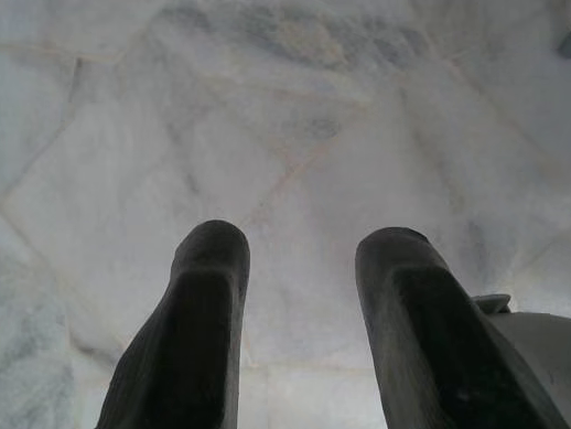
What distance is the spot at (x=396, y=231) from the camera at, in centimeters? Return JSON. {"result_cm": 10.1}
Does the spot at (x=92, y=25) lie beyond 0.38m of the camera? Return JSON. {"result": true}
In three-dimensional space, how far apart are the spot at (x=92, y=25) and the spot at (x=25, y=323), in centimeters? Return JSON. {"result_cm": 45.2}
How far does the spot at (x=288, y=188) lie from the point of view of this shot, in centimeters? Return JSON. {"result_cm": 60.2}
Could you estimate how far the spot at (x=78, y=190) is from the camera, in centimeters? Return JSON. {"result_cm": 64.5}
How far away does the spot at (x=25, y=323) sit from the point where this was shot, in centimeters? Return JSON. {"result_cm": 66.3}
